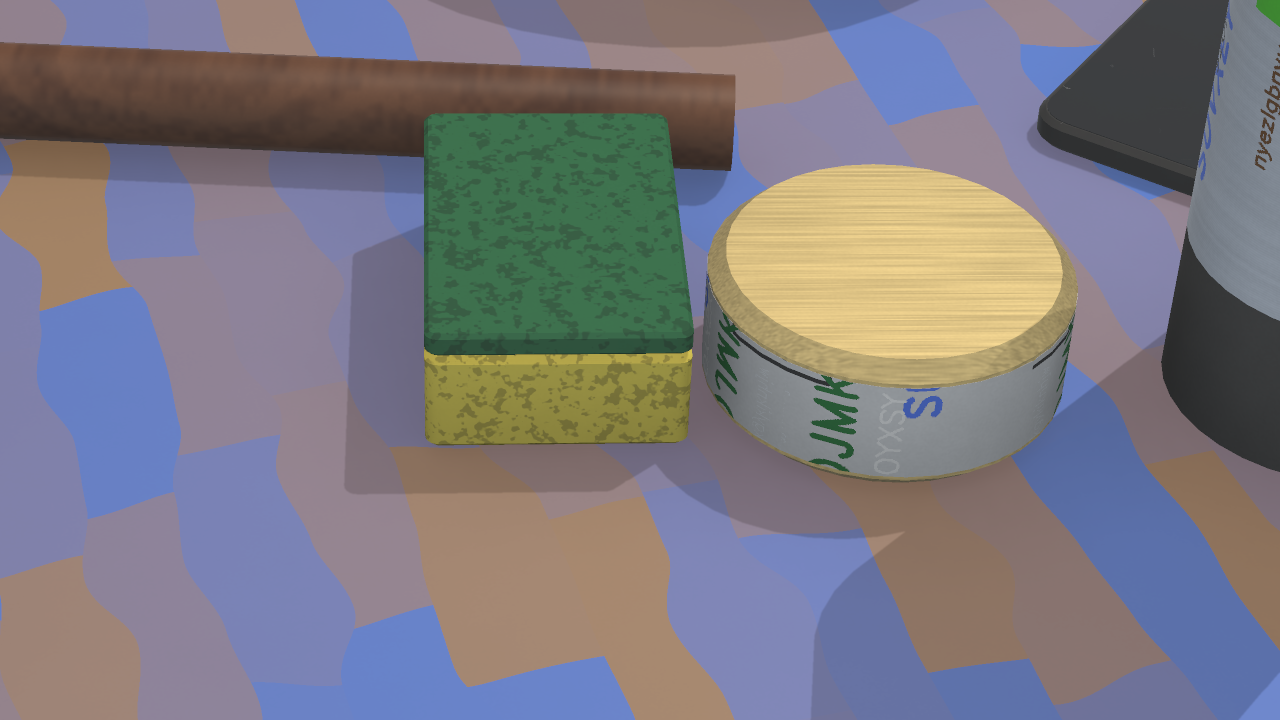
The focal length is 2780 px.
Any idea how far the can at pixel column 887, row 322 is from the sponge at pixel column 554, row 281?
7.6 cm

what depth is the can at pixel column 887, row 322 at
61.5 cm

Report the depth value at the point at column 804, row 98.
75.4 cm

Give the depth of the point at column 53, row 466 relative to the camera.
61.9 cm

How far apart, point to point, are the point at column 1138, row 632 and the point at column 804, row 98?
21.8 cm

